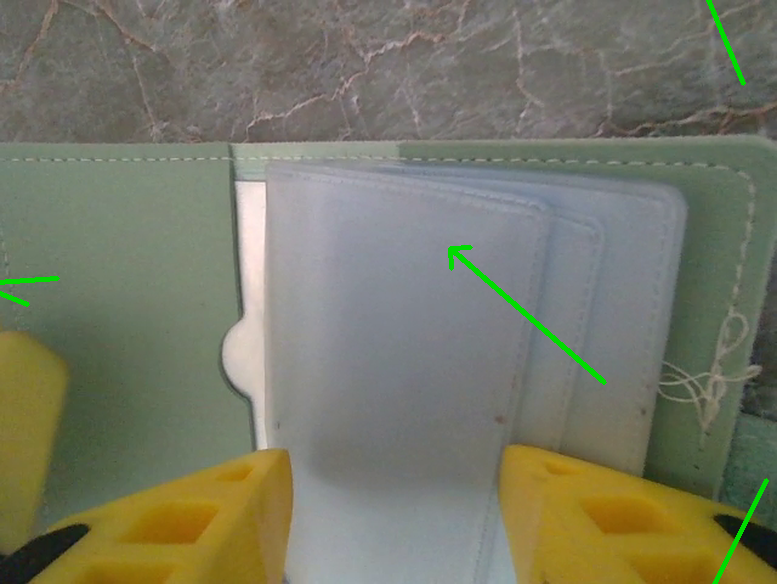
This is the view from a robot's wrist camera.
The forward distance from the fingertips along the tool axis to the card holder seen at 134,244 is 0.043 m.
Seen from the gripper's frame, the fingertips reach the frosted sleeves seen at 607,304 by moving 0.035 m to the right, 0.036 m up and 0.000 m back.
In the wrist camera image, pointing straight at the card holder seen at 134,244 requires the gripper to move up.
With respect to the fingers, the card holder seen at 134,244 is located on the left.
